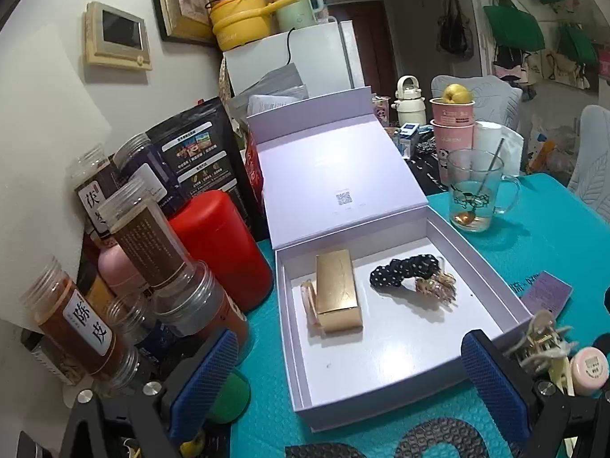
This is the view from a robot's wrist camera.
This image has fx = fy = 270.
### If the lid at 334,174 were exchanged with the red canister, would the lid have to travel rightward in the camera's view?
no

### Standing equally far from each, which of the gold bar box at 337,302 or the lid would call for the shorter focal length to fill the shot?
the lid

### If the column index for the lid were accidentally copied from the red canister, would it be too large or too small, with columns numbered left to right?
too small

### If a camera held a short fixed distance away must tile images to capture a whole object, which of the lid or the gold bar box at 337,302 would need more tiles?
the lid

